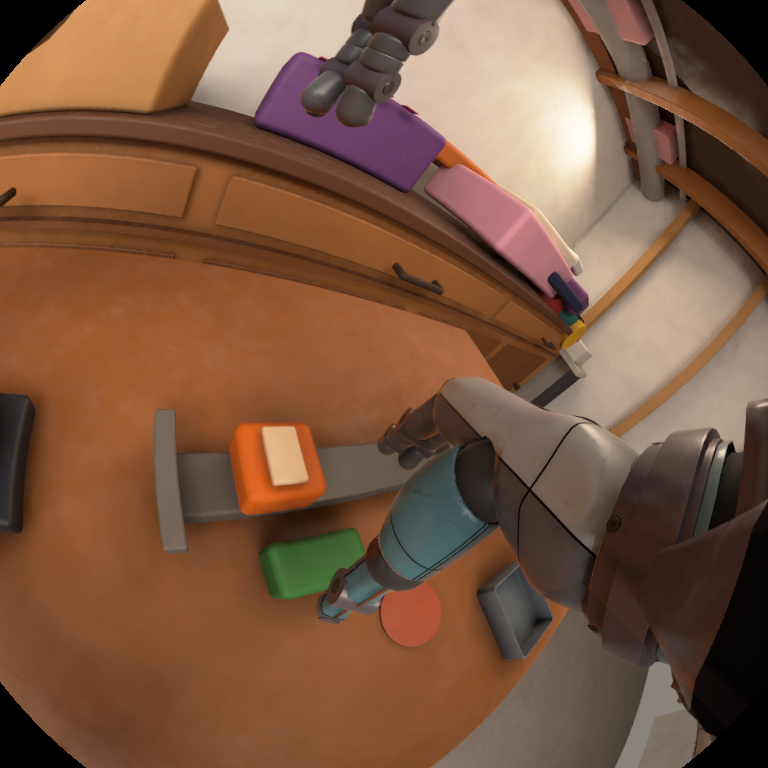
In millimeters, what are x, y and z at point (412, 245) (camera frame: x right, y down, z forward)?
(86, -417, 813)

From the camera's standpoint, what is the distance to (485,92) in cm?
100.3

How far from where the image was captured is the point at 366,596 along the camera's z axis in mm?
117

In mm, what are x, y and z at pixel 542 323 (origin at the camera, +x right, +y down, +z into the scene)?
(940, -359, 1539)

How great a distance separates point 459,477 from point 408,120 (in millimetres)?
1060

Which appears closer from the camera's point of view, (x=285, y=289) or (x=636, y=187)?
(x=285, y=289)

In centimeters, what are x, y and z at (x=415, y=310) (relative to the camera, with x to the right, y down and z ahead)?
(12.0, -28.1, 109.2)

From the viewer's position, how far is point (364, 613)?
12.2 cm

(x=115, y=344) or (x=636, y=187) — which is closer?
(x=115, y=344)

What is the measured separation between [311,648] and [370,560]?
0.192 metres

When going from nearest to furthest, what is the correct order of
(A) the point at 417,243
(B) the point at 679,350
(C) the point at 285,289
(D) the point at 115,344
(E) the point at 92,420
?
(E) the point at 92,420, (D) the point at 115,344, (C) the point at 285,289, (A) the point at 417,243, (B) the point at 679,350

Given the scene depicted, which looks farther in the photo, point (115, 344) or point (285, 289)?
point (285, 289)

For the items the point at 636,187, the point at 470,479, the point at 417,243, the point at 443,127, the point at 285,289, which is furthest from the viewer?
the point at 636,187

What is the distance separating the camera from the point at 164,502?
16.1 cm

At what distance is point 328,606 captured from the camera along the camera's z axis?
0.426ft

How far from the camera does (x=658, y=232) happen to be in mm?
1640

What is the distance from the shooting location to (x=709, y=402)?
1361 millimetres

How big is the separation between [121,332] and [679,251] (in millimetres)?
3493

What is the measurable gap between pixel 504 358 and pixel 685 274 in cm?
214.0

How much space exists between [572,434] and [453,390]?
7.4cm

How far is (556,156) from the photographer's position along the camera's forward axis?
4.780ft

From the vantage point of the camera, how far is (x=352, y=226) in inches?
27.25

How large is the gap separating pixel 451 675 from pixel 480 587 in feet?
0.447
